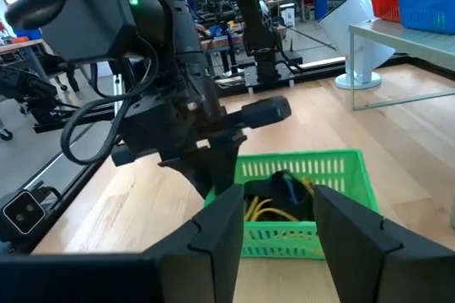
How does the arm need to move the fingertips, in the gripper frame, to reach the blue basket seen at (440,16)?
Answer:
17.5 cm right, 8.7 cm up, 21.0 cm forward
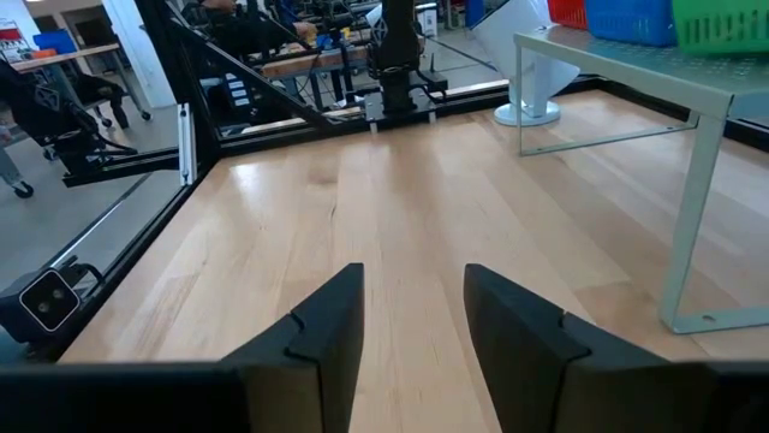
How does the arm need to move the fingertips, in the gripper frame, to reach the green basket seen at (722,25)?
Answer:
17.9 cm right, 7.9 cm up, 14.4 cm forward
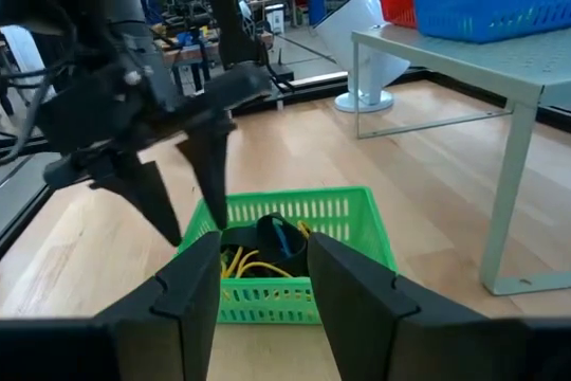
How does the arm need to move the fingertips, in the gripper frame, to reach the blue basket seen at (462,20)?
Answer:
17.5 cm right, 8.8 cm up, 21.5 cm forward
